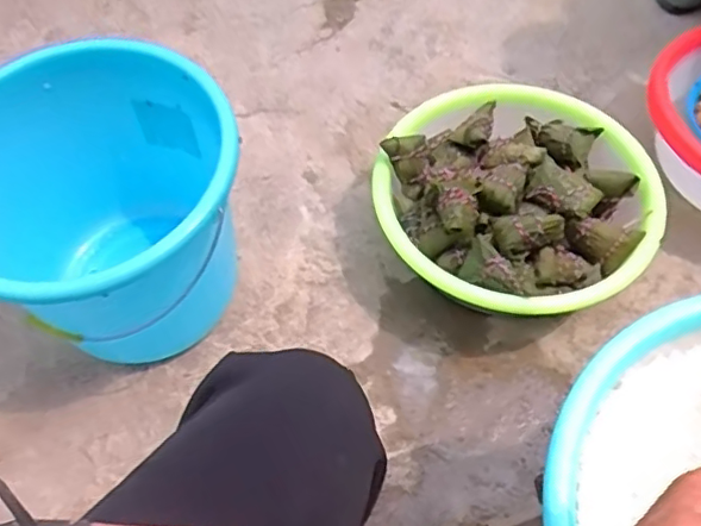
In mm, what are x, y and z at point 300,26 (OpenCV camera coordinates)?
(-92, -435, 1229)

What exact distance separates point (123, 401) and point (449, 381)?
0.43 metres

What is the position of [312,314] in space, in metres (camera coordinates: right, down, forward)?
(-0.054, 0.073, 0.936)

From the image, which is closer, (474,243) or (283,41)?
(474,243)

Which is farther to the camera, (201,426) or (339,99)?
(339,99)

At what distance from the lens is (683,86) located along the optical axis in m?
1.00

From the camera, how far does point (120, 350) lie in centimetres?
78.7

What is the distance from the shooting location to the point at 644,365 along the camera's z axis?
52.9 centimetres

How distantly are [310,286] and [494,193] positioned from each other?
11.41 inches

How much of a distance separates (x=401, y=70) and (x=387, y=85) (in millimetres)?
39

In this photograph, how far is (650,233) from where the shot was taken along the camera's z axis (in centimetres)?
83.3

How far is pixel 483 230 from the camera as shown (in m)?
0.85

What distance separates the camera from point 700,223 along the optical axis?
976mm

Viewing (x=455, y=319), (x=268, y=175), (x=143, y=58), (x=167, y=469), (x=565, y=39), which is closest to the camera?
(x=167, y=469)

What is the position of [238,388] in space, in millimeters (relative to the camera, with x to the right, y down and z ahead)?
(-58, 65, 339)

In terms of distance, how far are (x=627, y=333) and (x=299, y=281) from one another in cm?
52.6

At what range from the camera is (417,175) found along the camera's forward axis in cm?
90.3

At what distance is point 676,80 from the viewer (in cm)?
99.9

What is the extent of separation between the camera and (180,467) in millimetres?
329

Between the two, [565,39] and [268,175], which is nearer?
[268,175]

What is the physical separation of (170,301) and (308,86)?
61.3 cm

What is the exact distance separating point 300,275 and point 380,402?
21.7 centimetres

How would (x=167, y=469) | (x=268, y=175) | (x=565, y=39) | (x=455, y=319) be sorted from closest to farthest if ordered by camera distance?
(x=167, y=469)
(x=455, y=319)
(x=268, y=175)
(x=565, y=39)
